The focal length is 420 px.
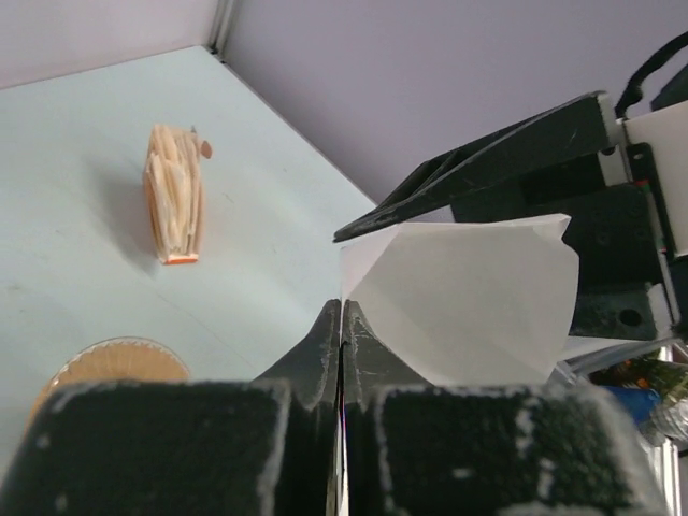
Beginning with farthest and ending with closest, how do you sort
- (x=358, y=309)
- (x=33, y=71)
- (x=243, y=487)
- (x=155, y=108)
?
(x=155, y=108) → (x=33, y=71) → (x=358, y=309) → (x=243, y=487)

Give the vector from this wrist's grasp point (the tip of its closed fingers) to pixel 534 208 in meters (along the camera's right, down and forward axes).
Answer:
(0.086, -0.042, 0.040)

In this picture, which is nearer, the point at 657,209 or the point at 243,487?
the point at 243,487

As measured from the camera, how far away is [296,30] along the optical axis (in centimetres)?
81.0

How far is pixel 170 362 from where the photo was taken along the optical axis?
1.218 ft

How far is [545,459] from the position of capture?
3.1cm

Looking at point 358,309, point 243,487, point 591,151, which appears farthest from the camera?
point 591,151

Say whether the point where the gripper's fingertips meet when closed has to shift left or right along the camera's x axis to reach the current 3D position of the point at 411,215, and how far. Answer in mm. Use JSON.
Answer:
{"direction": "right", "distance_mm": 30}

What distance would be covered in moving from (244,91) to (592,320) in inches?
32.39

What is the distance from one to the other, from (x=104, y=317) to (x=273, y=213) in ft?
1.010

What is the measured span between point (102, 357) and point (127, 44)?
1.995 feet

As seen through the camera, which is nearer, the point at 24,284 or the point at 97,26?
the point at 24,284

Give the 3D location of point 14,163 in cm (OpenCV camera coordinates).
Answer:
(-43.4, -12.7, 54.1)

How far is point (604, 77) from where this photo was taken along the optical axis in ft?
2.004

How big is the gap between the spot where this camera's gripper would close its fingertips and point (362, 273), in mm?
15

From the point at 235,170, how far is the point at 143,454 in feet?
2.403

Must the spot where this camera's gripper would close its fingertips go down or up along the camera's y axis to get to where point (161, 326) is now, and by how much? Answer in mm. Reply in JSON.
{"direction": "down", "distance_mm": 64}

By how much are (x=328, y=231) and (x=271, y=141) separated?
217mm

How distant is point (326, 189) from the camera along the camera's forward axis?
0.804 metres

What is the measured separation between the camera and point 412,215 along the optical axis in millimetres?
186

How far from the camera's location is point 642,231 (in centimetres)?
16.3

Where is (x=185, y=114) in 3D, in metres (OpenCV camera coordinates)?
(-0.285, -0.258, 0.733)

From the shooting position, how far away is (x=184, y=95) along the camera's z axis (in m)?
0.758

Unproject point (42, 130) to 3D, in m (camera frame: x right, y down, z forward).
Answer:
(-0.430, -0.184, 0.585)

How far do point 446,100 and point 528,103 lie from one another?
0.448 ft

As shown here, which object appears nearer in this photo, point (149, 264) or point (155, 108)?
point (149, 264)

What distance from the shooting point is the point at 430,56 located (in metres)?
0.714
